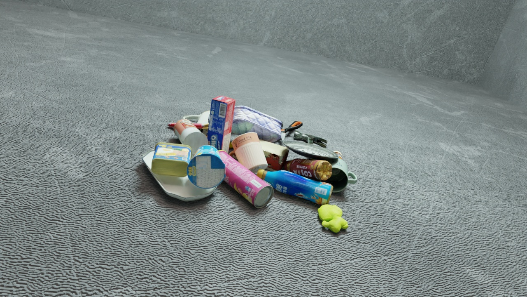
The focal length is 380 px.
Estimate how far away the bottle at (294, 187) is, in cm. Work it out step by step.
Edges: (256, 173), (331, 195)
True size across the line of sight ~ 22.1 cm
Apparent size = sqrt((331 - 256)**2 + (195 - 173)**2) = 78 px
Distance from the camera = focal length * true size / apparent size = 380 * 22.1 / 78 = 107.7 cm
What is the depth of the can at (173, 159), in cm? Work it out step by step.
Edges: (152, 157), (189, 161)
True size across the line of sight ~ 10.0 cm
Apparent size = sqrt((189 - 152)**2 + (161 - 157)**2) = 37 px
Distance from the camera = focal length * true size / apparent size = 380 * 10.0 / 37 = 102.7 cm
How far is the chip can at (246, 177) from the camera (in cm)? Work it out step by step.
Edges: (219, 154), (273, 193)
True size across the line of sight ~ 18.7 cm
Apparent size = sqrt((273 - 219)**2 + (193 - 154)**2) = 67 px
Distance from the camera = focal length * true size / apparent size = 380 * 18.7 / 67 = 106.1 cm
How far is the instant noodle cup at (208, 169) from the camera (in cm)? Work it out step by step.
Edges: (206, 144), (206, 188)
True size across the line of sight ~ 11.6 cm
Apparent size = 188 - 144 = 44 px
Distance from the camera = focal length * true size / apparent size = 380 * 11.6 / 44 = 100.2 cm
